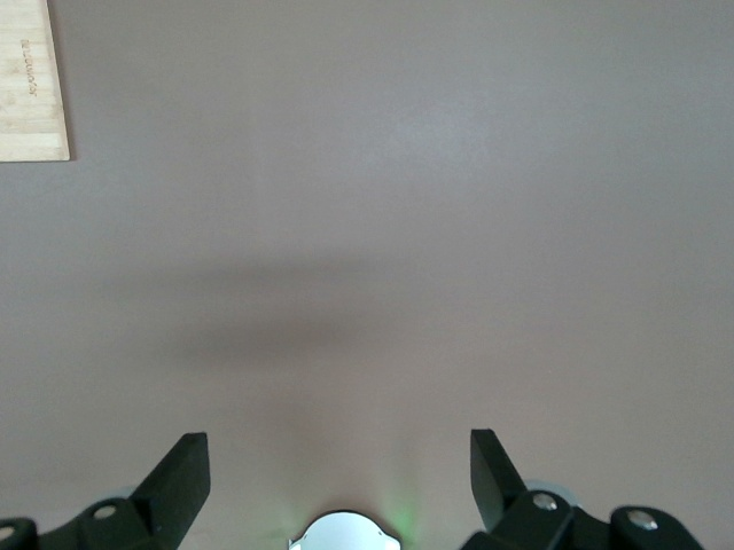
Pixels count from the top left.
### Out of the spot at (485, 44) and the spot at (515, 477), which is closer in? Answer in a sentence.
Measured from the camera, the closer of the spot at (485, 44) and the spot at (515, 477) is the spot at (515, 477).

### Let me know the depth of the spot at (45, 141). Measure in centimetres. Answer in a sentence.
The spot at (45, 141) has a depth from the camera of 61.5 cm.

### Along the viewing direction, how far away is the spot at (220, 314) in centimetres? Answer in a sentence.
Relative to the camera, the spot at (220, 314) sits at a depth of 67.0 cm.

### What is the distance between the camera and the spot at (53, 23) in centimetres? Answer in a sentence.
Seen from the camera, the spot at (53, 23) lies at a depth of 59.1 cm.

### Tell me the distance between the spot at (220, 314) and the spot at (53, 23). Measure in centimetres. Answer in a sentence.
Measured point to point, the spot at (220, 314) and the spot at (53, 23) are 45.2 cm apart.

